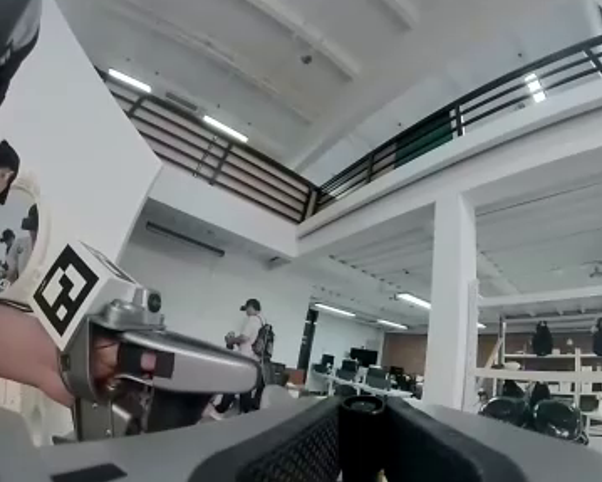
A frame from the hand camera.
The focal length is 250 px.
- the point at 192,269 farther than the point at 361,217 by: 1.77 metres
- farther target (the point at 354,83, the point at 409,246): the point at 354,83
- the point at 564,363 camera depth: 2.69 metres
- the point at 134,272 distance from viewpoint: 3.94 metres
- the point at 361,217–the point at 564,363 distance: 4.72 metres
